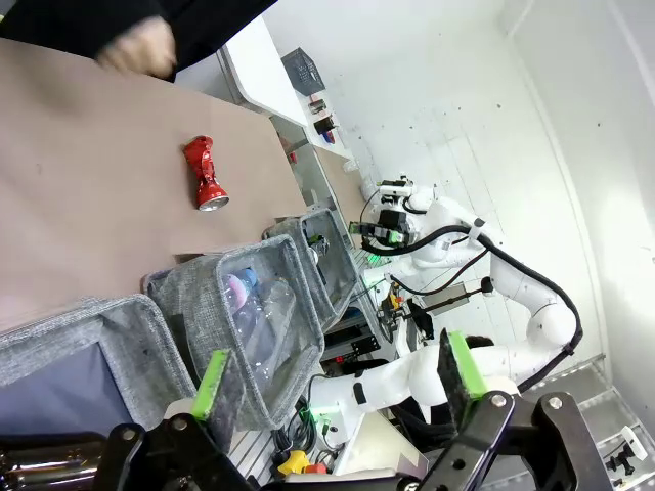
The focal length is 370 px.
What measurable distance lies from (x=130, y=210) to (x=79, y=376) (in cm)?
23.0

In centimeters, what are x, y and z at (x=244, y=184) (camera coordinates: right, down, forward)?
(-17.7, -14.1, 76.5)

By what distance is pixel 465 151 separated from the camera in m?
3.23

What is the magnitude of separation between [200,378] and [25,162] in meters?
0.31

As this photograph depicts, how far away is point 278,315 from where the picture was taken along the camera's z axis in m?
0.66

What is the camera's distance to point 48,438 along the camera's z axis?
0.22m

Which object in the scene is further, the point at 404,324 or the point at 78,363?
the point at 404,324

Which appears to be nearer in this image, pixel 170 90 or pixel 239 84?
pixel 170 90

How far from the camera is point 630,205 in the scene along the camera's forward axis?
84.46 inches

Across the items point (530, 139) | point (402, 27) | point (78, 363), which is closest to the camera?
point (78, 363)

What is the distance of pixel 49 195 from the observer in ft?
1.03

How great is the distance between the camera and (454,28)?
2.90 meters

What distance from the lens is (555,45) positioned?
2290 millimetres

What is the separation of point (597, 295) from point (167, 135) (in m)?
3.94

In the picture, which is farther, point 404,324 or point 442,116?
point 442,116

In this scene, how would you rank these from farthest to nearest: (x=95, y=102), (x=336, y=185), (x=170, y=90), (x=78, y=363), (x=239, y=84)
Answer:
(x=336, y=185), (x=239, y=84), (x=170, y=90), (x=95, y=102), (x=78, y=363)

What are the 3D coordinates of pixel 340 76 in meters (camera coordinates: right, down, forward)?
(0.123, -1.697, 3.333)

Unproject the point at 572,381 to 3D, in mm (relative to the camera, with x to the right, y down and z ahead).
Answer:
(2673, 1419, 3259)

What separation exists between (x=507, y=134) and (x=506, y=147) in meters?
0.13

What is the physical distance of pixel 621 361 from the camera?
276.3cm

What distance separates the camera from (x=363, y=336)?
84.89 inches

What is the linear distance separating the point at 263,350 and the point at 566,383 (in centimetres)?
400.7

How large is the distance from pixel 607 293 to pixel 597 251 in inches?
17.11
